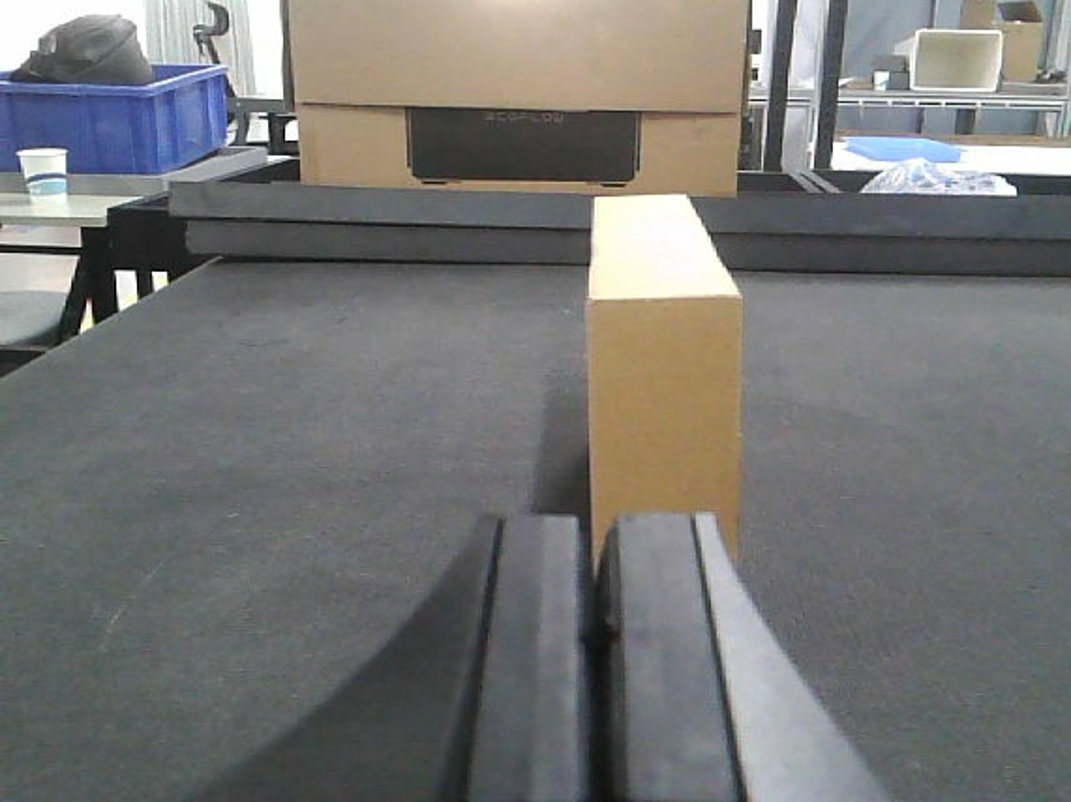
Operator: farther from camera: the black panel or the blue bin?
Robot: The blue bin sits farther back.
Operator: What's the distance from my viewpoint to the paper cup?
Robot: Depth: 1.5 m.
